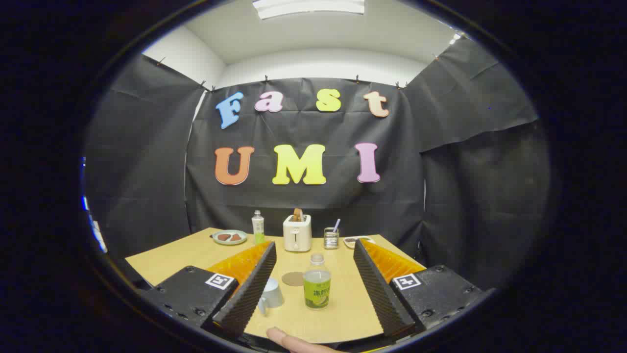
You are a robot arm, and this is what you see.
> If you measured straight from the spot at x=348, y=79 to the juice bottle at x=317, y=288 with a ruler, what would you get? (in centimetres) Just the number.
158.3
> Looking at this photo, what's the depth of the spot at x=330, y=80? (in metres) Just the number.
1.121
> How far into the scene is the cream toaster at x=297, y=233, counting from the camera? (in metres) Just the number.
0.668
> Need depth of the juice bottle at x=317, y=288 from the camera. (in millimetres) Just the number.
246
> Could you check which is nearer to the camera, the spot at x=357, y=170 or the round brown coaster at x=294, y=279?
round brown coaster at x=294, y=279
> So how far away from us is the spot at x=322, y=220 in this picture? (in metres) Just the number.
0.969
